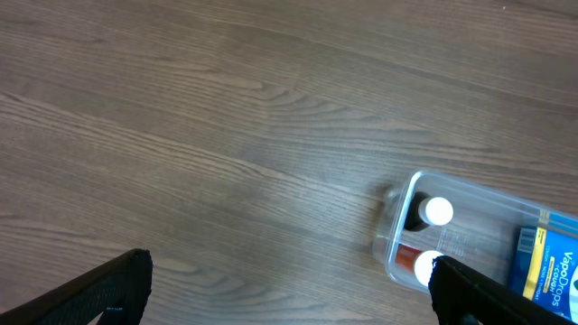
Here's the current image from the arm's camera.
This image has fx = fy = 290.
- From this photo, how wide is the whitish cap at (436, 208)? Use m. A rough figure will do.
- 0.04 m
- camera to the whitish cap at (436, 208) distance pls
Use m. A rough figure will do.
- 0.31 m
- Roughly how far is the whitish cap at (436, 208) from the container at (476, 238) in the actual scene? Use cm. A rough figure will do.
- 17 cm
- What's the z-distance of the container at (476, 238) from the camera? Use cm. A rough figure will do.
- 42 cm
